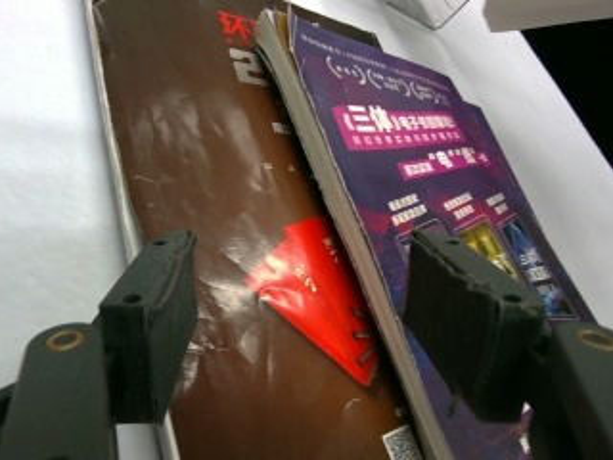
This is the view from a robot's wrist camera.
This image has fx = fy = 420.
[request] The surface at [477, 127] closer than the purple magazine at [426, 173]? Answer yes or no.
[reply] No
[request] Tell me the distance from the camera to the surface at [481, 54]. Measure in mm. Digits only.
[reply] 465
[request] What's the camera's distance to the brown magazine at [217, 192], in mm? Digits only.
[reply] 161
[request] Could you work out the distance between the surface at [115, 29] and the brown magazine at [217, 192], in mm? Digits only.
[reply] 84
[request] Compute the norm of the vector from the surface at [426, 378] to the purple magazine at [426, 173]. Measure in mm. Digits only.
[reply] 115
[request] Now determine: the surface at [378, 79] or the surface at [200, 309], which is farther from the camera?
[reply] surface at [378, 79]
